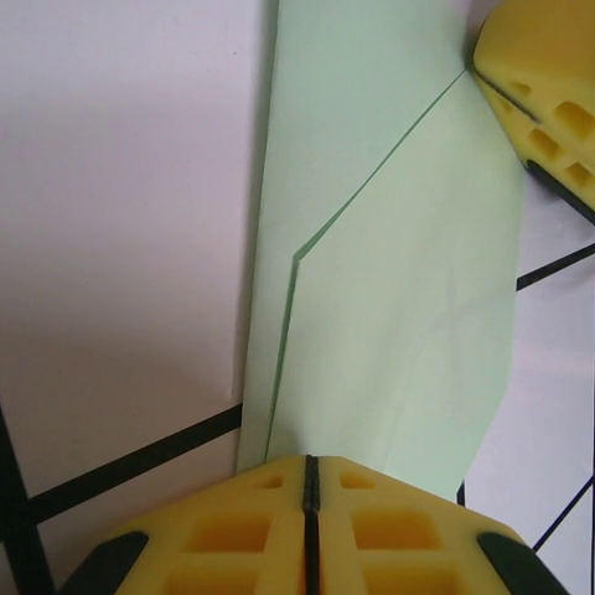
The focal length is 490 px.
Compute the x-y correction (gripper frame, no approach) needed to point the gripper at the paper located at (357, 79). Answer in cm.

right 0.9 cm, up 6.8 cm

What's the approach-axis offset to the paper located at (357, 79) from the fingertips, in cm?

approximately 3.5 cm

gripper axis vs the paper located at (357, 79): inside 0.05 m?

no

